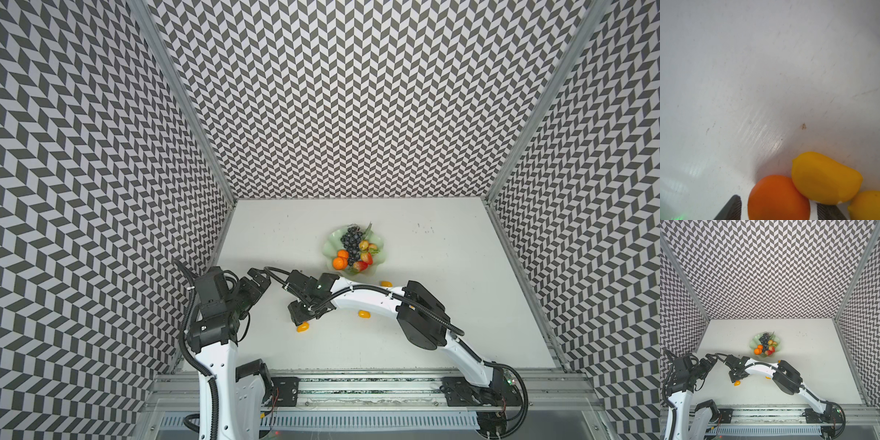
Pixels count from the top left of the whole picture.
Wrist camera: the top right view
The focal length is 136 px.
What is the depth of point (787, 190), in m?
0.089
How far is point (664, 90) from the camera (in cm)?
12.6
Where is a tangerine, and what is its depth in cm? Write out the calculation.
Pixel: (778, 211)
Endpoints: (747, 208), (810, 208)
Apparent span = 810 − 747 = 63 px
True span ≈ 4.1 cm
Depth = focal length × true span / apparent span = 136 × 4.1 / 63 = 8.9 cm
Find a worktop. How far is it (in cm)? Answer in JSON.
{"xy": [757, 83], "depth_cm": 9.4}
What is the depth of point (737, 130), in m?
0.107
